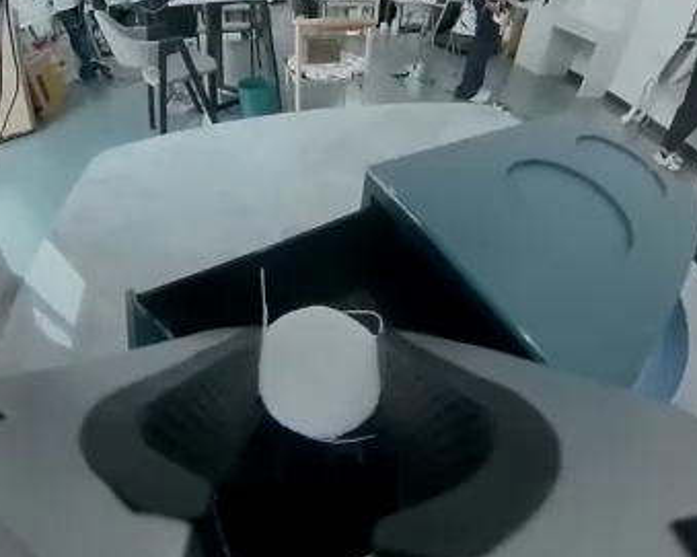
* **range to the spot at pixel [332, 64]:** 1263 mm
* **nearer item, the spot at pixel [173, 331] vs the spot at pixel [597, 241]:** the spot at pixel [597, 241]
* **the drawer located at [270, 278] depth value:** 170 mm
